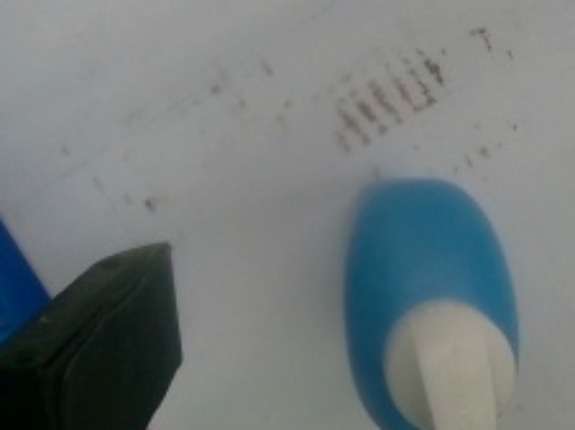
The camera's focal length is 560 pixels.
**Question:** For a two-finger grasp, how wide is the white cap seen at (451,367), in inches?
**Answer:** The white cap seen at (451,367): about 1.3 in.

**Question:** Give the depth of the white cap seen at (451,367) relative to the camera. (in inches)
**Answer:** Close to 5.1 in.

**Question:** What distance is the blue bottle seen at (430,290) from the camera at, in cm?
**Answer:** Looks like 15.4 cm.

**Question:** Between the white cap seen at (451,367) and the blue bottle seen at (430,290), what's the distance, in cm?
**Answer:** Estimated: 2.8 cm.

